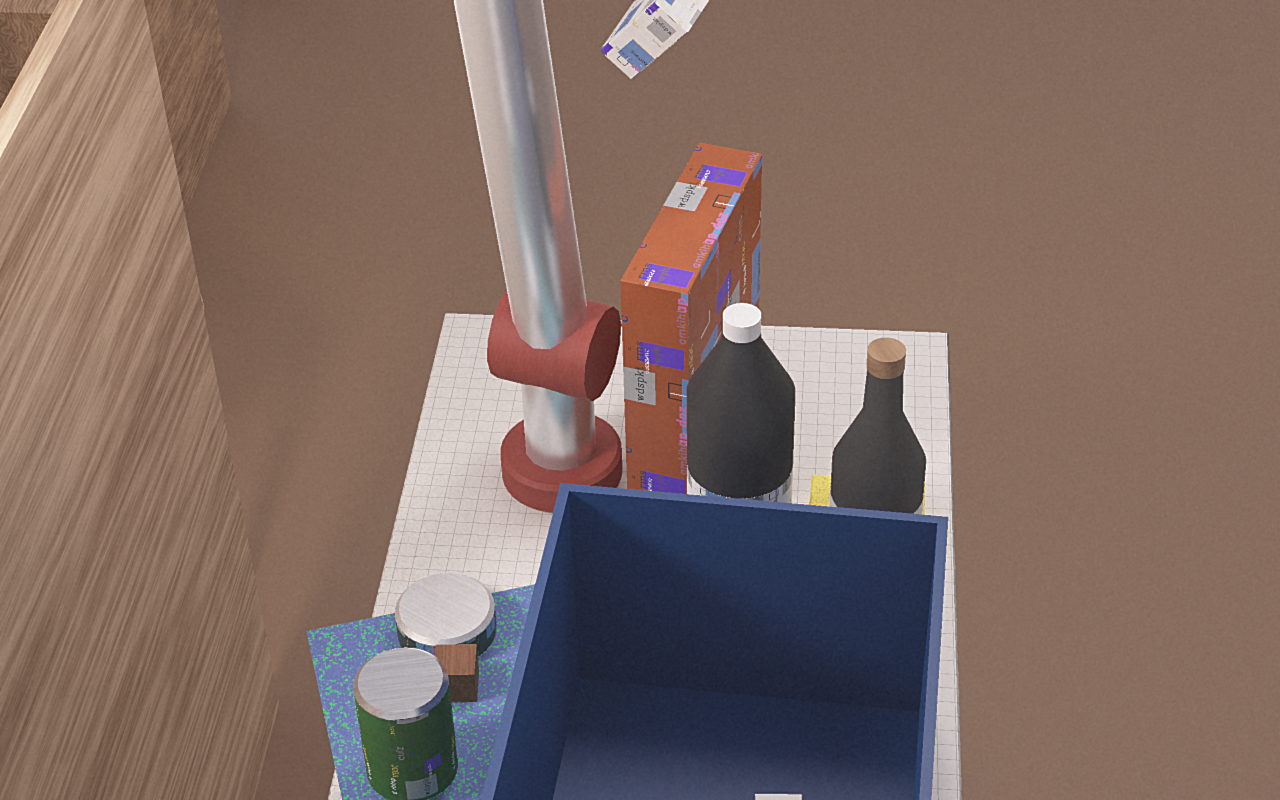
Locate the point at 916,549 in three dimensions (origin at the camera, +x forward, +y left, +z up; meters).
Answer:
(1.701, -0.213, -0.115)

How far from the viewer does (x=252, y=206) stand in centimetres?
345.2

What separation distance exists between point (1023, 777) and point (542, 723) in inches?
41.51

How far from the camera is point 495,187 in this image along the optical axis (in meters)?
1.77

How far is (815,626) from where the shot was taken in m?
1.77

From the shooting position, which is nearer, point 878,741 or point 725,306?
point 878,741

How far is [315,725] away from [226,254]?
964 millimetres

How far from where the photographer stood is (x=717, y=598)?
5.804 feet

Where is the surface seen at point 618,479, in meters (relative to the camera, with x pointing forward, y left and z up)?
(2.030, 0.020, -0.073)

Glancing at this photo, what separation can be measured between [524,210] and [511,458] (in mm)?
318

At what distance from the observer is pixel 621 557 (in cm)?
175.4

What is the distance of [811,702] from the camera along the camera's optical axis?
183.2 centimetres

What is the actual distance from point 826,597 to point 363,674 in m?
0.37

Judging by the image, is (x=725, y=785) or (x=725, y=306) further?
(x=725, y=306)

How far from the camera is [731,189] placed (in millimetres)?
1905

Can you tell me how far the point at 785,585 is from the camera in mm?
1748
